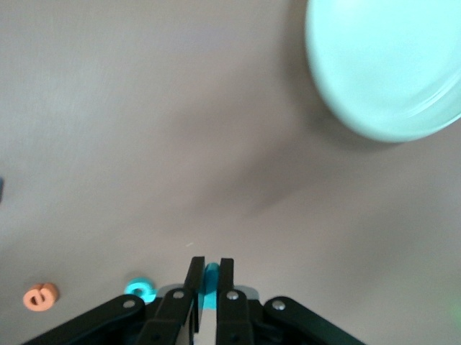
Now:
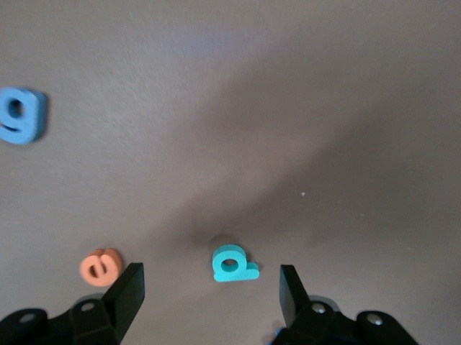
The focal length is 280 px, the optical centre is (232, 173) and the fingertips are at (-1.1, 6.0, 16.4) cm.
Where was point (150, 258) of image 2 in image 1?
[80, 289]
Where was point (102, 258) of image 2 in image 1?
[42, 290]
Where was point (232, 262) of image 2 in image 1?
[140, 290]
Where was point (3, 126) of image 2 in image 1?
out of view
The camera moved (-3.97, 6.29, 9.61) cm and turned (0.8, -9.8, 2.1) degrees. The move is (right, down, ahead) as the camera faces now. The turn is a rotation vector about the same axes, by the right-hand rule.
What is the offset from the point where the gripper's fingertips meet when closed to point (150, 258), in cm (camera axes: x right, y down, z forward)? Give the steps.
Same point in image 1: (80, 289)
Lens distortion: small, but the shift is too small to rely on once the turn is undone
Estimated depth ≈ 19.7 cm
Right of the camera = (x - centre x) * depth / focal length = (150 - 232) * 19.7 / 280 = -5.8 cm
Down from the camera = (y - centre y) * depth / focal length = (258 - 173) * 19.7 / 280 = 6.0 cm
From the fingertips = (right, down, depth) - fingertips = (-5.8, 6.0, 19.7) - (-1.1, 6.0, 16.4) = (-4.7, 0.0, 3.3) cm
Between the fingers? no
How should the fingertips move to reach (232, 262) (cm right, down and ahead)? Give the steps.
Same point in image 1: (140, 290)
Lens distortion: small
With the camera's turn undone = (140, 290) rotated by (-0.8, 9.8, -2.1) degrees = (195, 292)
Disparity in x = 195 - 232 = -37 px
Pixels from centre = 195 - 232 = -37 px
Depth = (focal length * move right - pixels from centre * move ahead) / disparity = (280 * (-3.97) - (-37) * 9.61) / (-37) = (-1111.6 - (-355.57)) / (-37) = -756.03 / (-37) = 20.4 cm
Right of the camera = (x - centre x) * depth / focal length = (232 - 232) * 20.4 / 280 = 0.0 cm
Down from the camera = (y - centre y) * depth / focal length = (262 - 173) * 20.4 / 280 = 6.5 cm
From the fingertips = (right, down, depth) - fingertips = (0.0, 6.5, 20.4) - (-1.1, 6.0, 16.4) = (1.1, 0.5, 4.0) cm
Between the fingers? no
